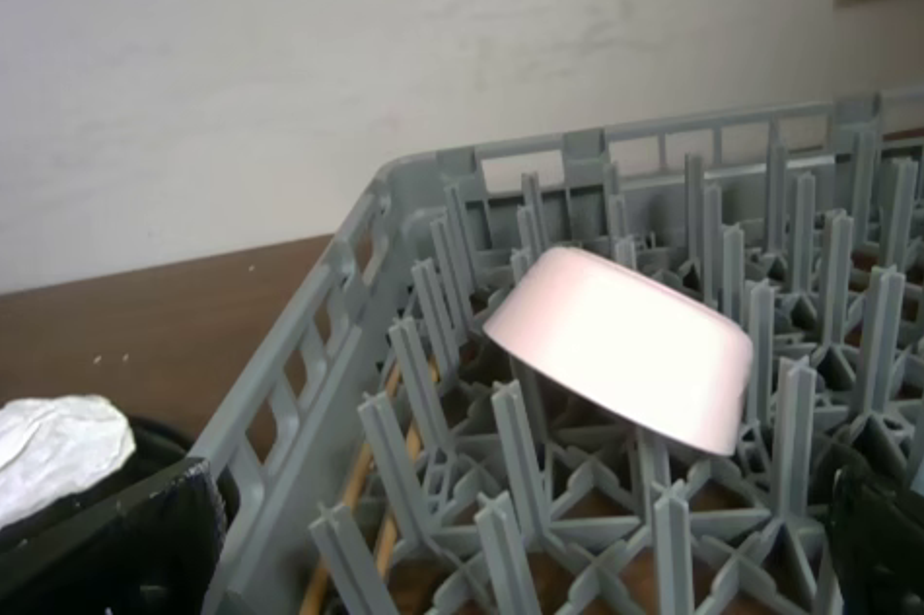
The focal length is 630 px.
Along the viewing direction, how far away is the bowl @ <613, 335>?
240 mm
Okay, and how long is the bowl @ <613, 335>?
102 mm
